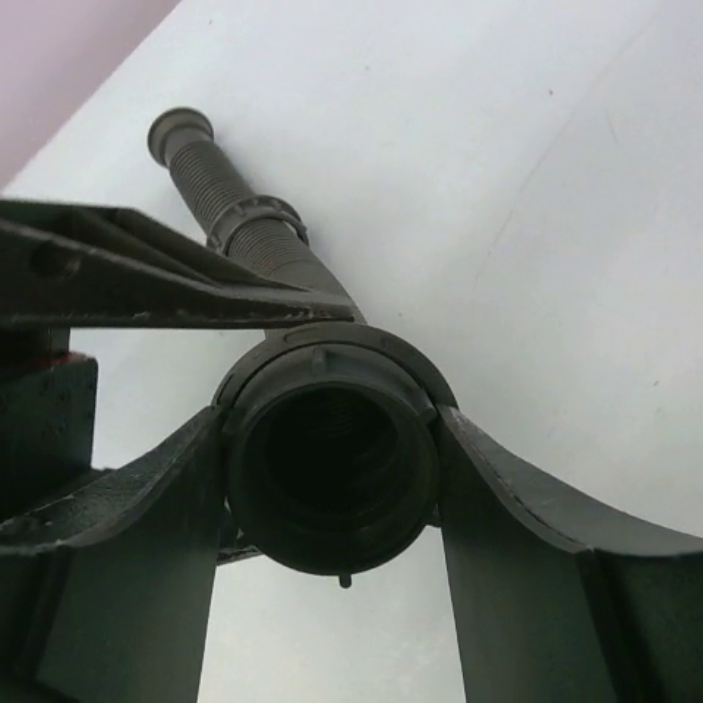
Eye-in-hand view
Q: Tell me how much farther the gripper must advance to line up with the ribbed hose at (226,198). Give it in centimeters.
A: 24.1 centimeters
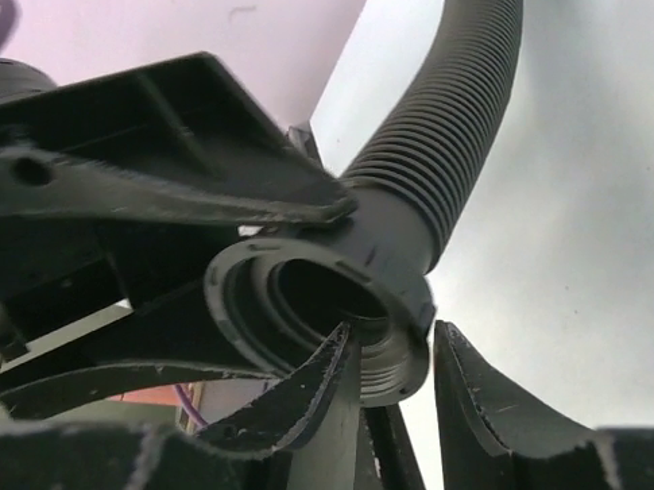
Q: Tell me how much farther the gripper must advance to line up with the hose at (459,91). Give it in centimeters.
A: 9.2 centimeters
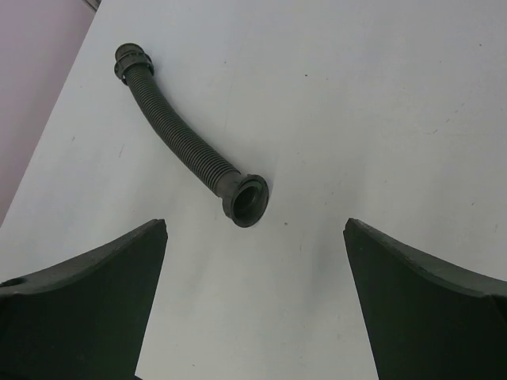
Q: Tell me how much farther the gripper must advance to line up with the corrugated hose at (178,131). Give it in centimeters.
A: 28.3 centimeters
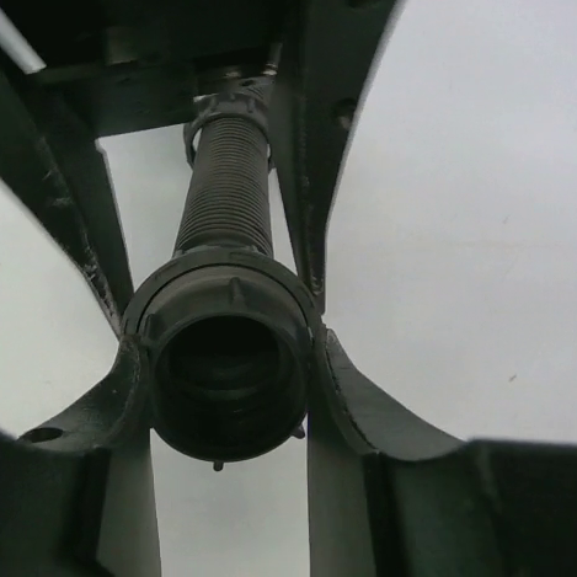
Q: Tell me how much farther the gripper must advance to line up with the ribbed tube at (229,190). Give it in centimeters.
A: 8.0 centimeters
